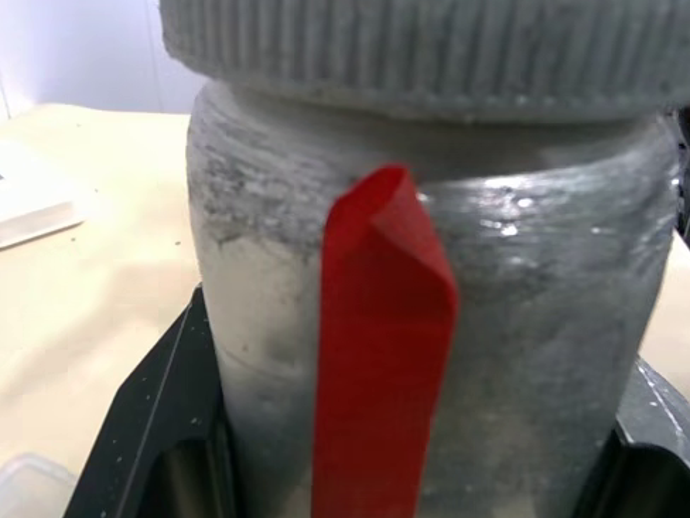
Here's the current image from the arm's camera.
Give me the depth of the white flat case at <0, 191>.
42.1 cm

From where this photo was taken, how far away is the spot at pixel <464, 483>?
5.8 cm

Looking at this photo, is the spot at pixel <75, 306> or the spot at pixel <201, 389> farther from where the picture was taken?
The spot at pixel <75, 306>

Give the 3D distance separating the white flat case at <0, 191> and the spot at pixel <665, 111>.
47.2 cm

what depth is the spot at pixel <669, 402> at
6.7 cm

